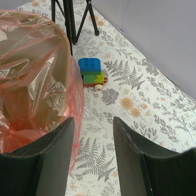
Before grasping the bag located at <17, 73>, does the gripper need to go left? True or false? True.
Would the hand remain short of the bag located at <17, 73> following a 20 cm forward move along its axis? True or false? False.
